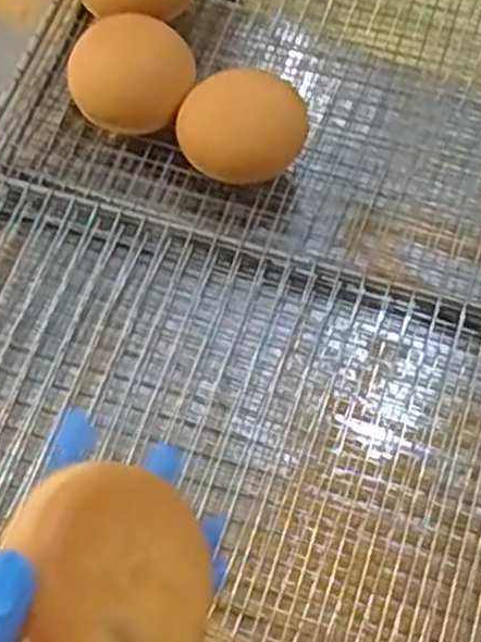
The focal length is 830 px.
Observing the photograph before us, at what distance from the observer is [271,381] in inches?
23.98

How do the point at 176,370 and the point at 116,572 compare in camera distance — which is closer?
the point at 116,572

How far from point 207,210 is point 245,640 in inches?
12.92

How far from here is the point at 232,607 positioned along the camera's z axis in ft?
1.71

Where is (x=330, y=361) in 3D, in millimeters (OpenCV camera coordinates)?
(66, 31, 612)

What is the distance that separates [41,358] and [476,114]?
41.4 cm

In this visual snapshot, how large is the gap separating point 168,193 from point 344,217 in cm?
13.9

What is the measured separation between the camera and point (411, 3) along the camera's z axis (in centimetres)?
77.8

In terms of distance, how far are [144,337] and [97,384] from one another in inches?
1.94

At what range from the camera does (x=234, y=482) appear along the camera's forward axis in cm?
56.7

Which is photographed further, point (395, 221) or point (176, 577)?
point (395, 221)

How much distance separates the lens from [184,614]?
332 millimetres

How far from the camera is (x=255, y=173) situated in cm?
67.5

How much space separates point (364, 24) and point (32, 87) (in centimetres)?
28.9

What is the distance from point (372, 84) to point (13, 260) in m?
0.34

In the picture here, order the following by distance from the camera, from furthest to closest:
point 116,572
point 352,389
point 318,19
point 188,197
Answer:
point 318,19 → point 188,197 → point 352,389 → point 116,572

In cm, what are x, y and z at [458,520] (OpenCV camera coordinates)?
(14.9, 13.6, 54.7)

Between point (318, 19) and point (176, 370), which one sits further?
point (318, 19)

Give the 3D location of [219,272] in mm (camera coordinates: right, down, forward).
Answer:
(-16, -34, 645)

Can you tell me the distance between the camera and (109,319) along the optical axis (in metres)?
0.64

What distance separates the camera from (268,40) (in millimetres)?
769

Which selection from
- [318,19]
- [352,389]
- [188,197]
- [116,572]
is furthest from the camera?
[318,19]

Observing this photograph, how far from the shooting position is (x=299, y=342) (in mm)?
620
